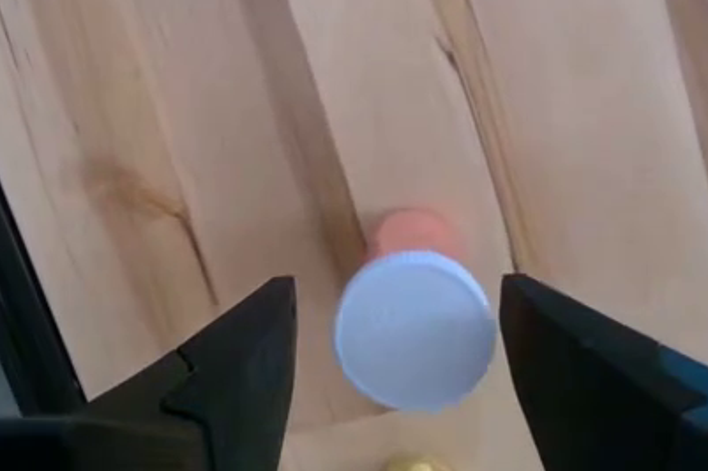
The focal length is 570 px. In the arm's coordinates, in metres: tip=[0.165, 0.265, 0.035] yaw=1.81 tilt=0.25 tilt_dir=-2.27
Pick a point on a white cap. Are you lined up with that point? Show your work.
White cap: pixel (415, 321)
Spot straight below the gripper: (409, 296)
Error right in the image ~ 0.002 m
Error up in the image ~ 0.001 m
Image right, in the arm's axes = (cos(yaw), sin(yaw)) = (cos(1.81), sin(1.81)) = (-0.237, 0.972)
Image up, in the arm's axes = (-sin(yaw), cos(yaw)) = (-0.972, -0.237)
Move = error right * image right + error up * image up = 0.002 * (-0.237, 0.972) + 0.001 * (-0.972, -0.237) = (-0.001, 0.002) m
New position = tip + move = (0.165, 0.265) + (-0.001, 0.002) = (0.164, 0.267) m
Distance to move = sqrt((-0.001)**2 + 0.002**2) = 0.002 m
Lined up (within 0.02 m)? 0.002 < 0.02, so yes
